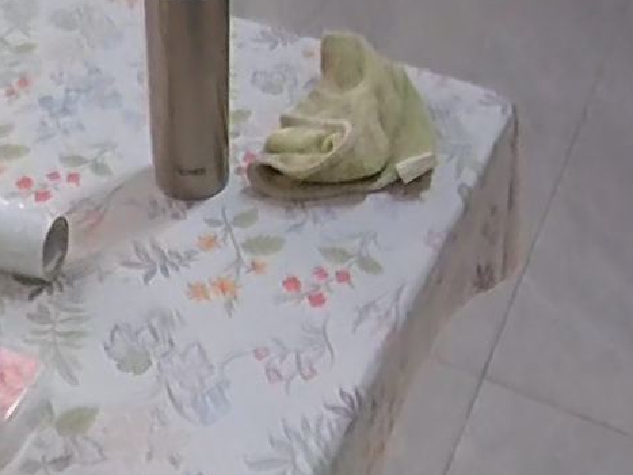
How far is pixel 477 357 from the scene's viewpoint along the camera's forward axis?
5.104 feet

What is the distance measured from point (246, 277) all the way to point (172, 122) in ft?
0.44

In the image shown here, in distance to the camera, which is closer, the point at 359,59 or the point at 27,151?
the point at 27,151

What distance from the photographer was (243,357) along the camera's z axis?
0.58 m

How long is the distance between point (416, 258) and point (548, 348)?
1023 millimetres

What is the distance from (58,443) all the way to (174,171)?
0.813 ft

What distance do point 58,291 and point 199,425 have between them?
15.7 cm

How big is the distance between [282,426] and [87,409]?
123 mm

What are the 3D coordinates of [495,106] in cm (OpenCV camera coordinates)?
(17.1, -12.6, 83.1)

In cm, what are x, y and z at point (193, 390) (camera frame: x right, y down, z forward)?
(-8.0, 9.8, 55.5)

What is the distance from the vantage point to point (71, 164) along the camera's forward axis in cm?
71.9

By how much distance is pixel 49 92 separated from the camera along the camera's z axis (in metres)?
0.80

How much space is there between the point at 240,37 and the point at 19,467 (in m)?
0.53

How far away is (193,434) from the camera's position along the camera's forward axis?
0.53 m

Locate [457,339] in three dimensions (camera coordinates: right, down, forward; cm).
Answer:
(24.5, 17.8, 152.7)

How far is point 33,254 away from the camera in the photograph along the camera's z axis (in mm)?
589

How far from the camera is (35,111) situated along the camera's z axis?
769mm

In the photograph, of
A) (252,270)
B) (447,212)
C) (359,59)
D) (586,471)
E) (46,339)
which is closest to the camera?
(46,339)

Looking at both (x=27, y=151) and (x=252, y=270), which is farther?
(x=27, y=151)

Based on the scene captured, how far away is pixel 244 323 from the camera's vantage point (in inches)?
23.65

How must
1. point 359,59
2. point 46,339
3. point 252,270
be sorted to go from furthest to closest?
1. point 359,59
2. point 252,270
3. point 46,339

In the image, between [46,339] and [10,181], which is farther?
[10,181]

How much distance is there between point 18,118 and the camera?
29.88 inches
